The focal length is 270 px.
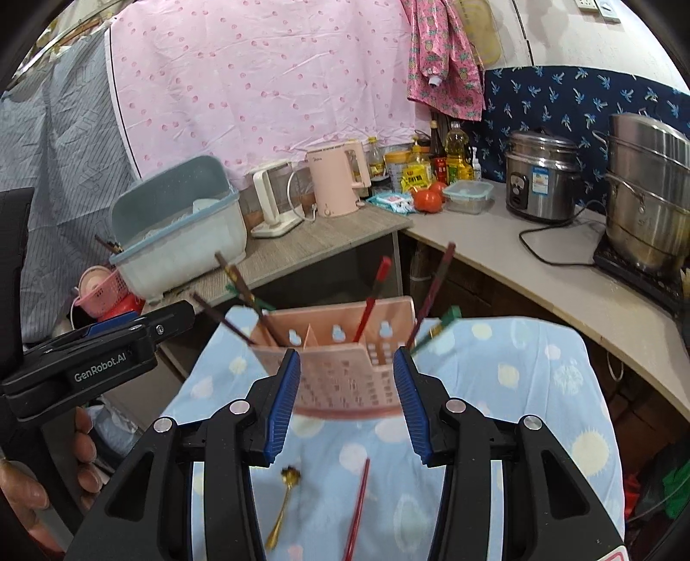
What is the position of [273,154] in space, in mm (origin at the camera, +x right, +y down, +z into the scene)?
(-255, -469, 815)

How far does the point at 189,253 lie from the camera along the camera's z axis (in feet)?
1.944

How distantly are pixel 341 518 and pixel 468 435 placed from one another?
10.50 inches

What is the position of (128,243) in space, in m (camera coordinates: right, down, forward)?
(-0.673, -0.145, 0.611)

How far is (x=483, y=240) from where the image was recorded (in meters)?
0.599

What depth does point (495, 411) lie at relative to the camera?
0.282 metres

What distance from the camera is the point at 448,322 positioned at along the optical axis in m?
0.185

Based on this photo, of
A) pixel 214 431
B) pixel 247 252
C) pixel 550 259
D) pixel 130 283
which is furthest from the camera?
pixel 247 252

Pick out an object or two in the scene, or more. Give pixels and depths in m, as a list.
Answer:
- holder (345, 380): 0.286 m
- spoon (283, 505): 0.238 m

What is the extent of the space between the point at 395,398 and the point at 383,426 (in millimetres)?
43

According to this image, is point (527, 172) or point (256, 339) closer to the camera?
point (256, 339)

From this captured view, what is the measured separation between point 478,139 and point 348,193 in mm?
723

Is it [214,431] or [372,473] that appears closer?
[214,431]

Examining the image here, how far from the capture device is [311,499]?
243 mm

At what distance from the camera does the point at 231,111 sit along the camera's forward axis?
66.1 cm

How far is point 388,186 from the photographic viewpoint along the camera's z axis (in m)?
0.959

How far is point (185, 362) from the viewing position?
0.681m

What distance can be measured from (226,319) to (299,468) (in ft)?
0.681
